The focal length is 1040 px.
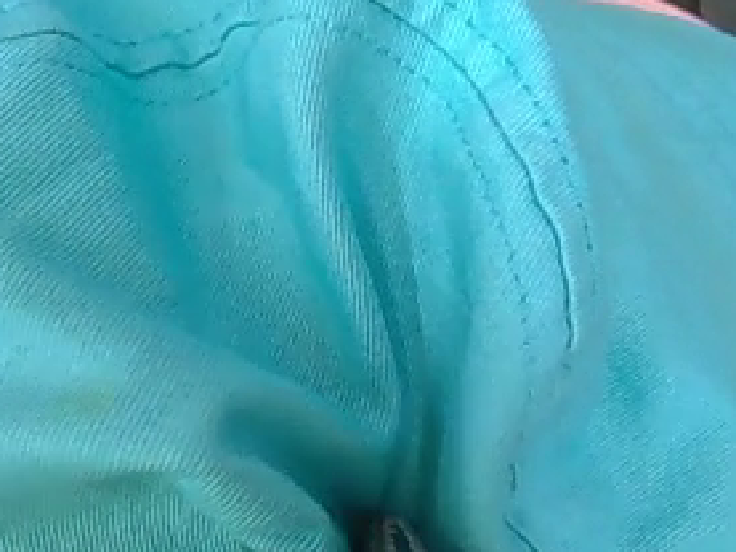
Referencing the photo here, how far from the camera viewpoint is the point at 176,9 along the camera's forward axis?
0.154 meters

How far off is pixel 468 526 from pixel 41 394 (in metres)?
0.062

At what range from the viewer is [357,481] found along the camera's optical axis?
5.74 inches

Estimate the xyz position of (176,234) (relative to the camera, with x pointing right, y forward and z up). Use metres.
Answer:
(-0.027, 0.150, 0.006)

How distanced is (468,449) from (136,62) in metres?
0.072

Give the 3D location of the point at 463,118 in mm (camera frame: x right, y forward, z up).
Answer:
(13, 147, 21)

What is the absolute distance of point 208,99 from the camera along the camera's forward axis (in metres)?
0.152

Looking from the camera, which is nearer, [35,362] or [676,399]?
[35,362]

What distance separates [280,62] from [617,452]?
8.3cm

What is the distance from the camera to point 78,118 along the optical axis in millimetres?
147

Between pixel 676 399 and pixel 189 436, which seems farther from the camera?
pixel 676 399

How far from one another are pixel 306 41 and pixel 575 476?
78 millimetres

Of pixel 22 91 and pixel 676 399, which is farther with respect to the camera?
pixel 676 399

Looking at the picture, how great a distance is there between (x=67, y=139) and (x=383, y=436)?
60 millimetres

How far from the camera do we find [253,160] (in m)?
0.150

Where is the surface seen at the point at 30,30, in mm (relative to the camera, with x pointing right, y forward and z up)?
(-46, 146, 33)

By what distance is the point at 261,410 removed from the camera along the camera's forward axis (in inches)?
5.45

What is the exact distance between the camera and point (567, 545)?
0.529 feet

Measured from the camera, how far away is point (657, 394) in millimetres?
177

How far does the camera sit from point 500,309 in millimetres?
145

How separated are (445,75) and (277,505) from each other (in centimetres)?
6.3
